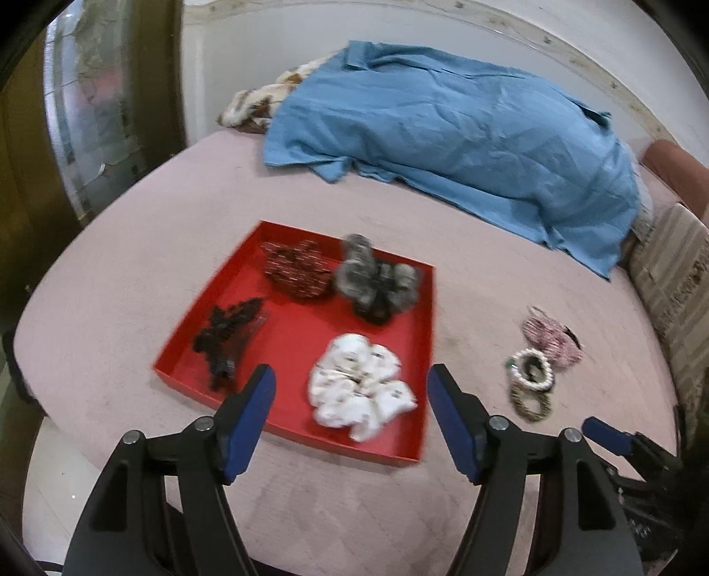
Prompt: Which is the more faraway one, the spot at pixel (253, 181) or the spot at pixel (279, 344)?
Response: the spot at pixel (253, 181)

Prompt: Distance, the spot at pixel (231, 460) to the spot at pixel (365, 330)?
Response: 23.1 centimetres

Prompt: Work out how far the spot at pixel (365, 330) is from the camera's viewpoint.
Response: 28.9 centimetres

Prompt: Where along the depth axis is the spot at pixel (169, 191), counting from the camera?
Response: 43.5 centimetres

Prompt: Of the spot at pixel (446, 492) and the spot at pixel (214, 425), which lies nearer to the camera?
Response: the spot at pixel (214, 425)

Prompt: Say whether the spot at pixel (231, 460) is located less than 3 centimetres from the camera that shot this.
Response: no

